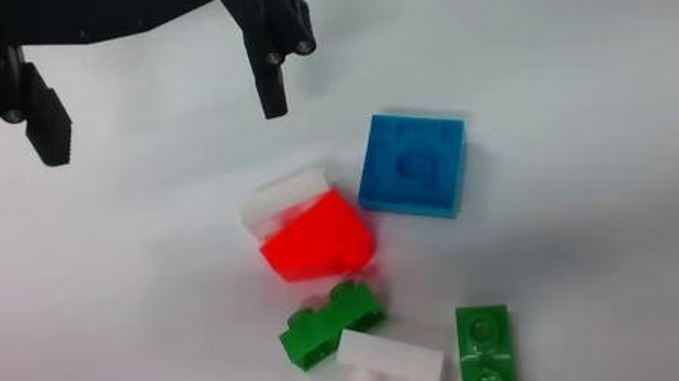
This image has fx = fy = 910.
Input: Is the red block at (325, 241) too wide for the jaws at an opening of 20 mm? True or false?
Output: true
Input: Is the white block at (283, 198) slimmer than 26 mm? True or false?
Output: true
Input: Work out the camera-relative left/right, up/down and forward/back move that takes the red block at (325, 241) to the spot where the white block at (283, 198) is.
Output: left 14 mm, up 12 mm, forward 10 mm
